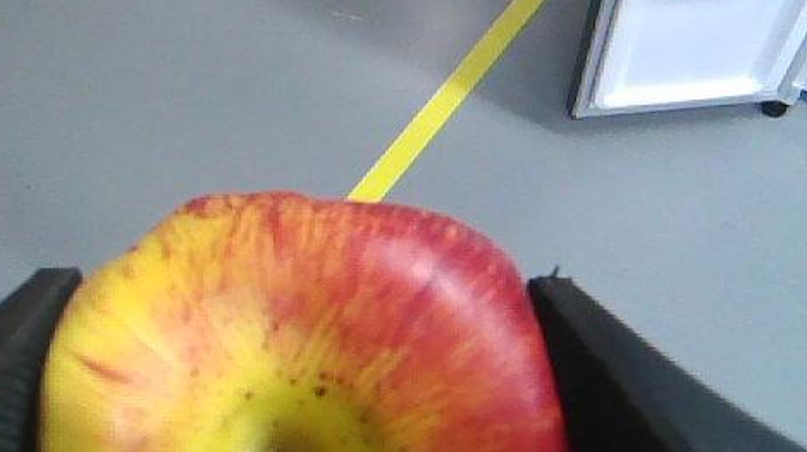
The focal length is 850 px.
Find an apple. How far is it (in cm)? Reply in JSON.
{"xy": [301, 377], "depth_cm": 9.9}
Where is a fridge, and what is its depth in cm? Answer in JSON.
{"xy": [726, 2], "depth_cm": 134.6}
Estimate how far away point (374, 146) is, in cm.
160.5
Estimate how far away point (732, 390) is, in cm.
125.5
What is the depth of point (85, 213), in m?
1.565
